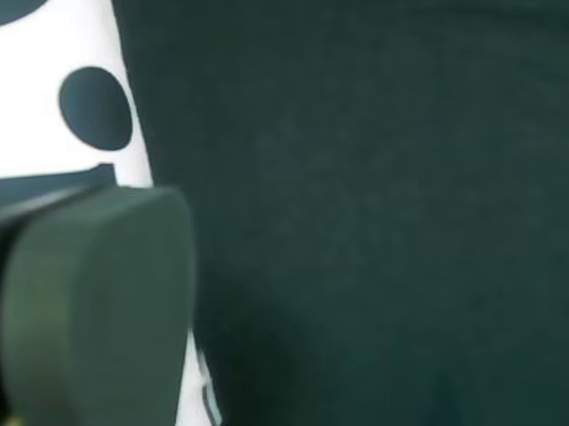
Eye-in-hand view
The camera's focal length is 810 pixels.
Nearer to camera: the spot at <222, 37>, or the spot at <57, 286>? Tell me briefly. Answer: That would be the spot at <57, 286>.
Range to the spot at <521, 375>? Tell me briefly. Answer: Estimated at 21.9 cm.
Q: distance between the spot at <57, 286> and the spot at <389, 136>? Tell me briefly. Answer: About 15.2 cm, straight-line.
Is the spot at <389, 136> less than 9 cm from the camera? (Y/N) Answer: N
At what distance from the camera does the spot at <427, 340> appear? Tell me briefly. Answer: About 21.6 cm from the camera.
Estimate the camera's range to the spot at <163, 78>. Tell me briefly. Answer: The depth is 21.4 cm.
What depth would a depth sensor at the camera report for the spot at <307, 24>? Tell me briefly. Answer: The spot at <307, 24> sits about 22.0 cm away.
